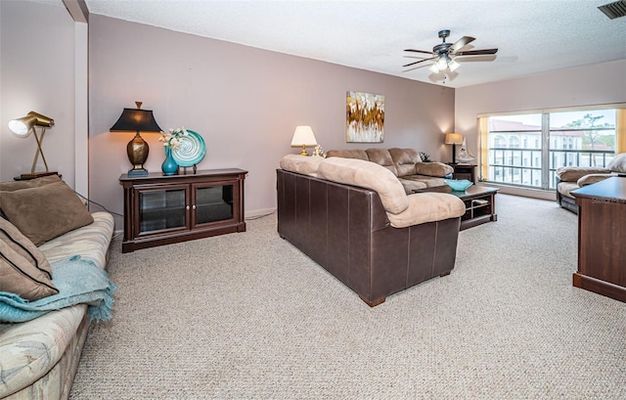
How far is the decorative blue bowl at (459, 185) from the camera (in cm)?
406.1
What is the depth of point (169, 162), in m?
3.54
